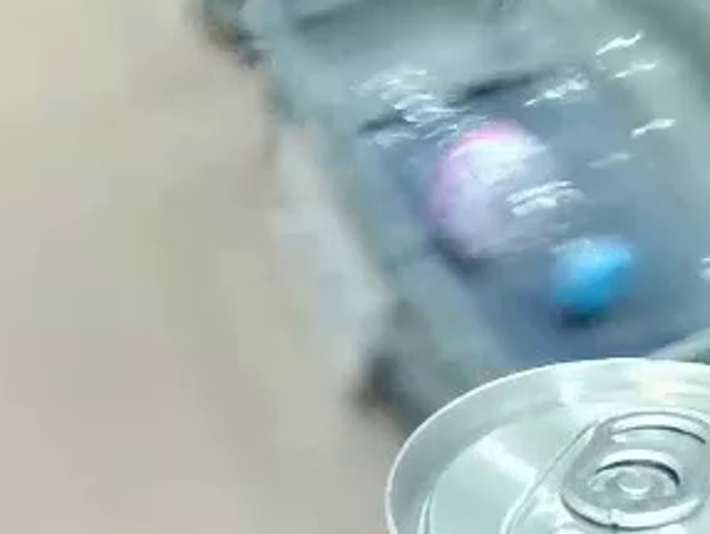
Give me the direct distance from the surface at [65, 453] to the surface at [517, 428]. [cm] -> 32 cm
I'd like the distance from the camera to the surface at [547, 239]. [cm] -> 43 cm
Taking depth into account, what's the distance between the surface at [636, 485] and the surface at [706, 85] (cm)? -> 37 cm
What's the z-distance of the surface at [636, 485] from the camera (cm)? -> 12 cm
Does the gap between the lens and the surface at [517, 428] exceed 8 cm? -> Yes
